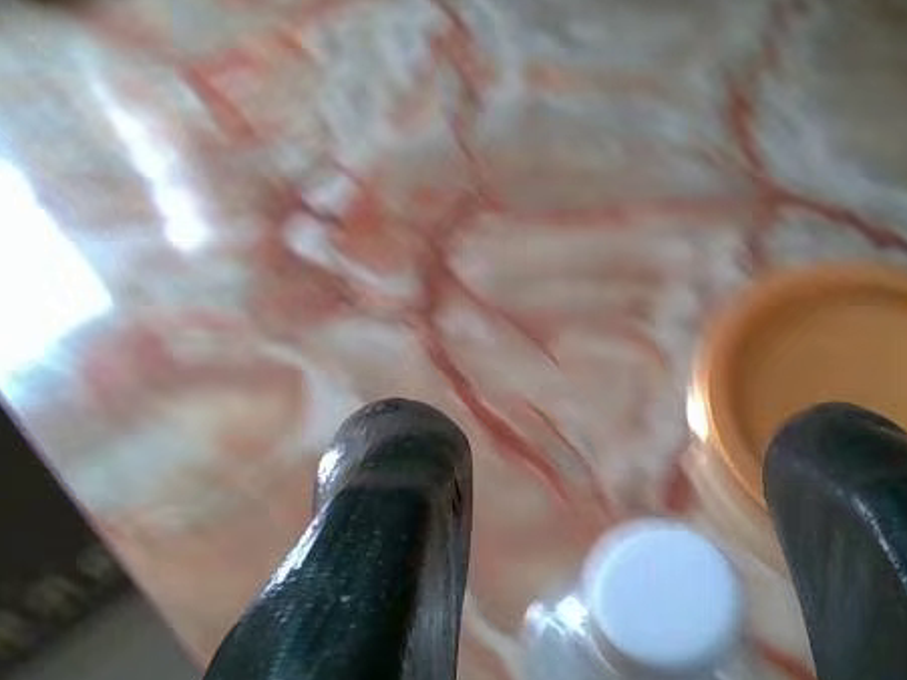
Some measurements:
For a two-finger grasp, how wide is the bottle cap at (662, 594)? Report lengths in metres. Return JSON.
Answer: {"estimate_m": 0.027}
Order the bottle cap at (662, 594) and the bowl at (879, 381) by distance to the camera: which is closest? Return JSON.
Answer: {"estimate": "bottle cap"}
